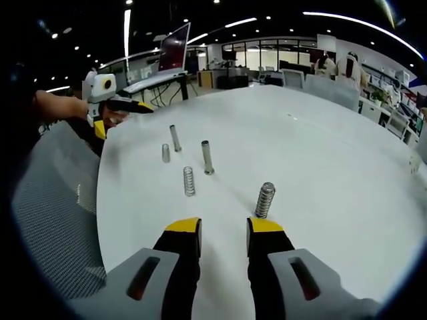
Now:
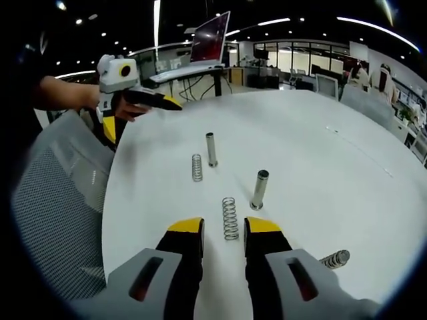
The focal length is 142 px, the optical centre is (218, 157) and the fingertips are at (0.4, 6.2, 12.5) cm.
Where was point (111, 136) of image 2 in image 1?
[103, 135]
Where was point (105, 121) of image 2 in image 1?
[97, 124]
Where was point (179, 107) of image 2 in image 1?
[152, 111]
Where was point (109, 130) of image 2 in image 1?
[100, 131]
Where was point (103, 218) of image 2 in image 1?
[97, 219]
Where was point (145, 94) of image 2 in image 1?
[123, 102]
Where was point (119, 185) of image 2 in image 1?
[109, 186]
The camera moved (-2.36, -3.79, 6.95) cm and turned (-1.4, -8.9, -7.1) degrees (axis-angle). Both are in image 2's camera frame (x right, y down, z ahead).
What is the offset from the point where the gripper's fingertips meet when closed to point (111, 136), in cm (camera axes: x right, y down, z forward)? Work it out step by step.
In image 1: (103, 135)
Lens distortion: too large to triangulate
Depth ~ 15.4 cm
Right of the camera ~ -14.8 cm
Down from the camera ~ -2.9 cm
Offset = (right, down, depth) - fingertips = (-14.8, -2.9, 15.4) - (0.4, 6.2, 12.5) = (-15.2, -9.1, 2.9) cm
Between the fingers? no
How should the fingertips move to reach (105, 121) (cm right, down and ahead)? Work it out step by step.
In image 1: (97, 124)
Lens distortion: too large to triangulate
Depth ~ 16.0 cm
Right of the camera ~ -17.2 cm
Down from the camera ~ -5.4 cm
Offset = (right, down, depth) - fingertips = (-17.2, -5.4, 16.0) - (0.4, 6.2, 12.5) = (-17.6, -11.6, 3.5) cm
Between the fingers? no
